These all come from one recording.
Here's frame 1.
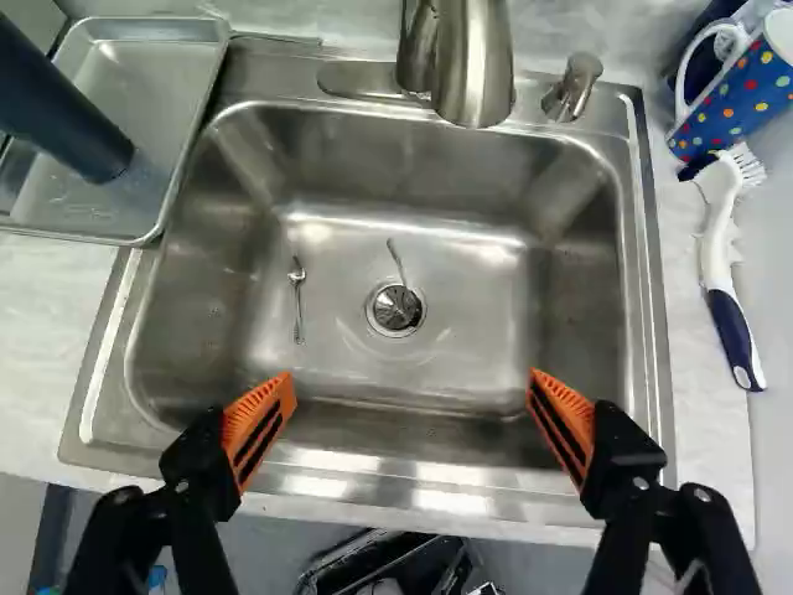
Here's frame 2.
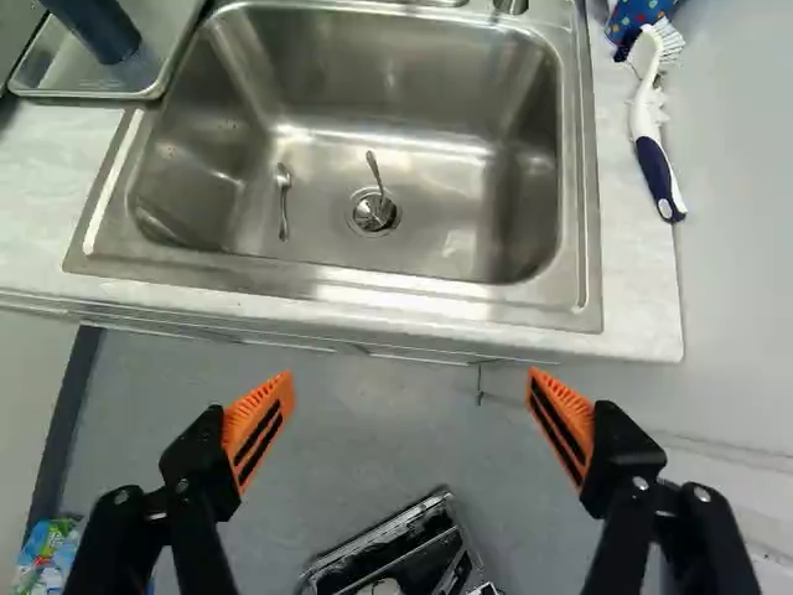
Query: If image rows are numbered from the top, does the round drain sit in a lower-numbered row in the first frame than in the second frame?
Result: no
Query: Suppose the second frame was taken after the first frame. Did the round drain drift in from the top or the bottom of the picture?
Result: the bottom
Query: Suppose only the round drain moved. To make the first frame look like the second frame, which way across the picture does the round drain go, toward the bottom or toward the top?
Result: toward the top
